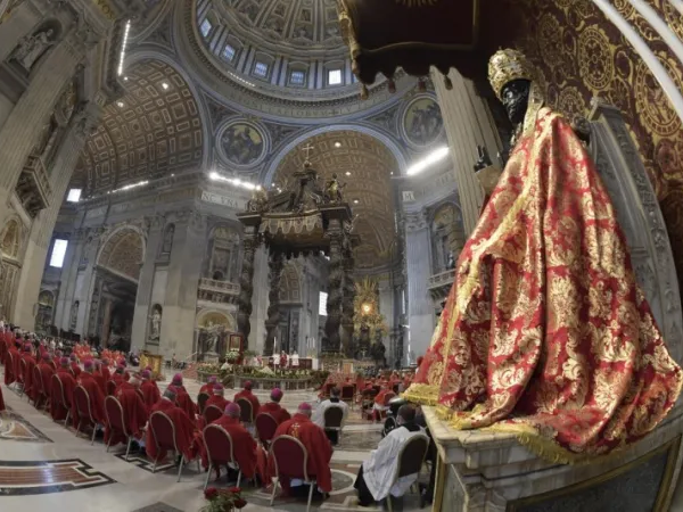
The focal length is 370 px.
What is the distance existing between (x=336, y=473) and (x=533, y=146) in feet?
12.0

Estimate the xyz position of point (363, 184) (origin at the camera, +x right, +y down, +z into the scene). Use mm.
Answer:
(1604, -5267, 27632)

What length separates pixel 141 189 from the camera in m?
23.3

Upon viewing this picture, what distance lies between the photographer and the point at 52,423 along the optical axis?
15.3ft

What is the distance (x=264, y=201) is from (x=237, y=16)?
595 inches

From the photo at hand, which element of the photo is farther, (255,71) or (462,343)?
(255,71)

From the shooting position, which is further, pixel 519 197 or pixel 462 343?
pixel 519 197

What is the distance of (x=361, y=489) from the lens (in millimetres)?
3122

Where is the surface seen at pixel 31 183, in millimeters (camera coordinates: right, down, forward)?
(-10502, -2445, 12180)

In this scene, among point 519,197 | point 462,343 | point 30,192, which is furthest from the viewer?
point 30,192

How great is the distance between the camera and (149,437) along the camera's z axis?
355 cm

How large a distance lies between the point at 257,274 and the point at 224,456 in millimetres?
19321

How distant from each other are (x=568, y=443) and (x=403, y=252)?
23.5 meters

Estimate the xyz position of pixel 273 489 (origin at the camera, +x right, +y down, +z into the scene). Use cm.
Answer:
(-56, 192, 304)

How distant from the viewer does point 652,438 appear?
1228mm

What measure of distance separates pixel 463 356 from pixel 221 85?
24.7 metres

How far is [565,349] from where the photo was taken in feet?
4.11

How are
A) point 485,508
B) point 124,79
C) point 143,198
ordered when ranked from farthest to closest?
point 143,198 > point 124,79 > point 485,508

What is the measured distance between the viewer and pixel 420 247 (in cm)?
2015

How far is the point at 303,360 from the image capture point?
522 inches

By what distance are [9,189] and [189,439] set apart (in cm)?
1138

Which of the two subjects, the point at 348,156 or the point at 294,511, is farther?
the point at 348,156

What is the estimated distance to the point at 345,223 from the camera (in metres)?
14.2
